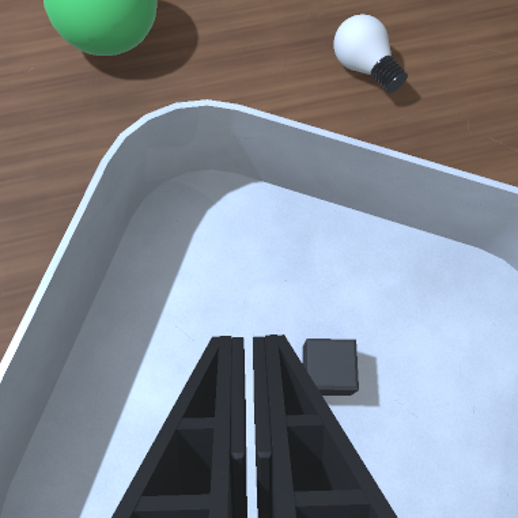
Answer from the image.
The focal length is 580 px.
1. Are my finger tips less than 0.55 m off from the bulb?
yes
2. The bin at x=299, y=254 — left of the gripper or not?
no
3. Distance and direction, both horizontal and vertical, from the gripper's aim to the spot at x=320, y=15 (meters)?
0.045 to the right, 0.040 up
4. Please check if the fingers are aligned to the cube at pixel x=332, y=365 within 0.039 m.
no
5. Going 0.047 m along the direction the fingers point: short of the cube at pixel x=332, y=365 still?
yes
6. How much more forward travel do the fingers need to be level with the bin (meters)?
0.163
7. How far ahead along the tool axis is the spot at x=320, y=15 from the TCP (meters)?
0.274
